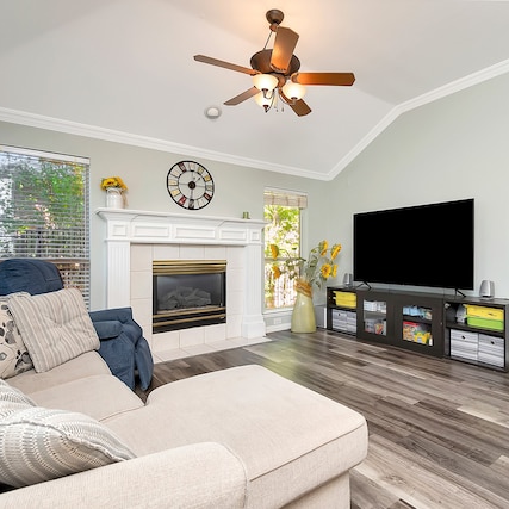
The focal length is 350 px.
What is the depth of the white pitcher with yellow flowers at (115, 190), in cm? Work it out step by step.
Opposite edges: (114, 176), (114, 208)
True size: about 33.5 cm
Size in pixels = 208 - 176 = 32 px
Depth = focal length * true size / size in pixels = 350 * 33.5 / 32 = 366.4 cm
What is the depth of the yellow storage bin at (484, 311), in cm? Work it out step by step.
Opposite edges: (465, 309), (504, 315)
True size: about 37.6 cm
Size in pixels = sqrt((504 - 465)^2 + (315 - 309)^2) = 39 px
Depth = focal length * true size / size in pixels = 350 * 37.6 / 39 = 337.4 cm
